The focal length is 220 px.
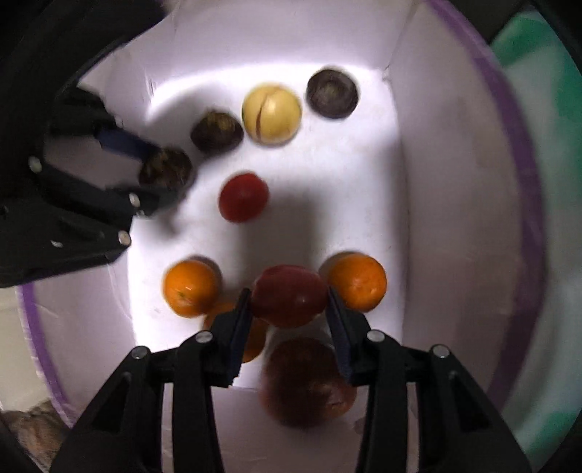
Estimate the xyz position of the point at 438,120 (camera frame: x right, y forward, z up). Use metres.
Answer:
(0.092, 0.102, 0.074)

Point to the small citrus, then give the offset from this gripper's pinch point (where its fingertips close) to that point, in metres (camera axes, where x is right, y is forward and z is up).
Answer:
(191, 288), offset (-0.062, -0.004, 0.006)

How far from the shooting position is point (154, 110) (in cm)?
16.3

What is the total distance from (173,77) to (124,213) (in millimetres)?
173

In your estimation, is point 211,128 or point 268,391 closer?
point 268,391

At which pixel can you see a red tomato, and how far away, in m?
(288,295), 0.104 m

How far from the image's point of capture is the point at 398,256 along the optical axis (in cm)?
15.4

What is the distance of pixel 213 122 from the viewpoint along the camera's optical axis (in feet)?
0.456

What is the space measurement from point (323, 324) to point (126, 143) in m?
0.194

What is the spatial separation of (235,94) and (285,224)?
123 mm

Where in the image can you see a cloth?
[538,65]

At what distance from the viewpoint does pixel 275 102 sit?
0.399ft

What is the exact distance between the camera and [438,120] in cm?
10.3

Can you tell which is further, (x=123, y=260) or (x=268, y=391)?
(x=123, y=260)

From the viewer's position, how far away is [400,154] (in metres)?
0.156

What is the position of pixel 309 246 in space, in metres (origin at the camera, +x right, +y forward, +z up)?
(0.013, 0.156, -0.005)

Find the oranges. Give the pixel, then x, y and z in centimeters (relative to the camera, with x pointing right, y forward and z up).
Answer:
(358, 282), at (4.0, 12.6, -2.5)

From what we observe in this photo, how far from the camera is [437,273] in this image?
0.115 meters

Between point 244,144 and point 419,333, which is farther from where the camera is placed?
point 244,144

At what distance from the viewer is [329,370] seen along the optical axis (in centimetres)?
10.3

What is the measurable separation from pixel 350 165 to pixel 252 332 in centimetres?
13.4
